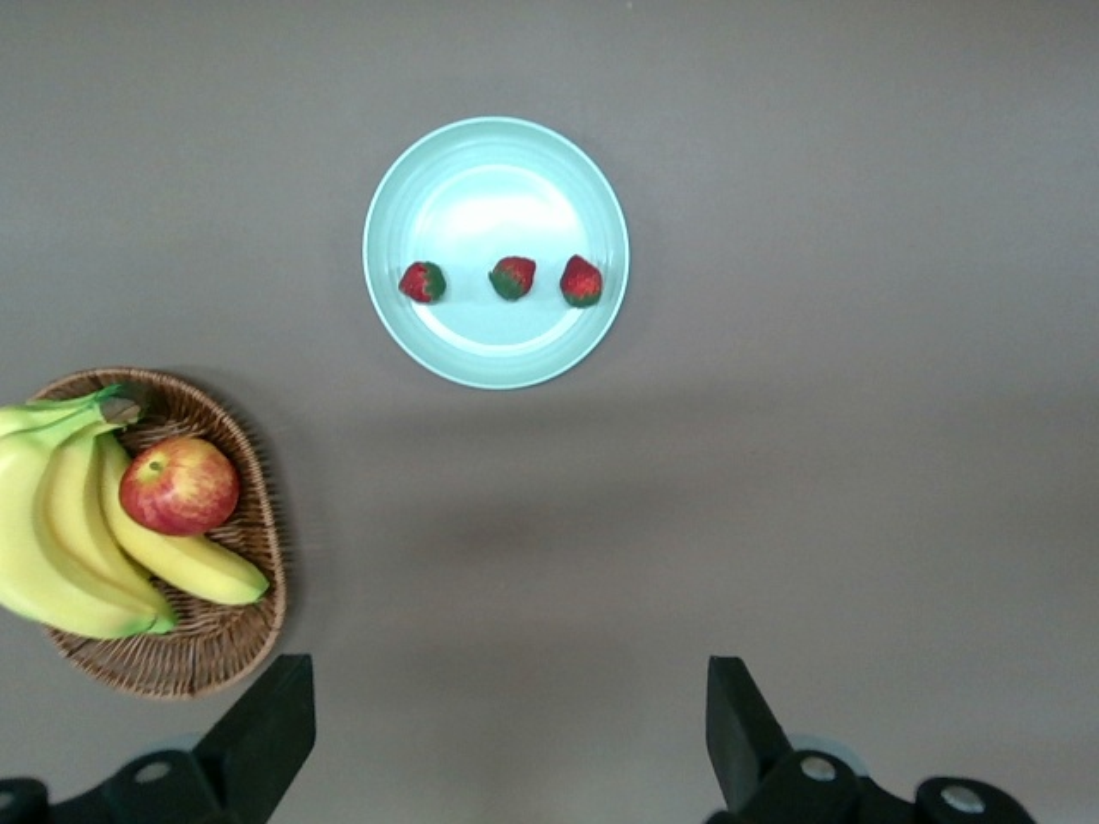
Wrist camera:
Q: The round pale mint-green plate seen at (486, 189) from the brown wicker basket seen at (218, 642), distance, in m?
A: About 0.440 m.
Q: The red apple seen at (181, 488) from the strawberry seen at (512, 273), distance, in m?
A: About 0.288 m.
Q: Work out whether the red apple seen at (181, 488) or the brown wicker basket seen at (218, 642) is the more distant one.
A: The brown wicker basket.
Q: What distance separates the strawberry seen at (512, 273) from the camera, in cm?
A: About 49.1 cm.
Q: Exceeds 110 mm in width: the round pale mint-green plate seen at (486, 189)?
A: Yep.
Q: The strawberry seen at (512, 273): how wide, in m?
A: About 0.030 m.
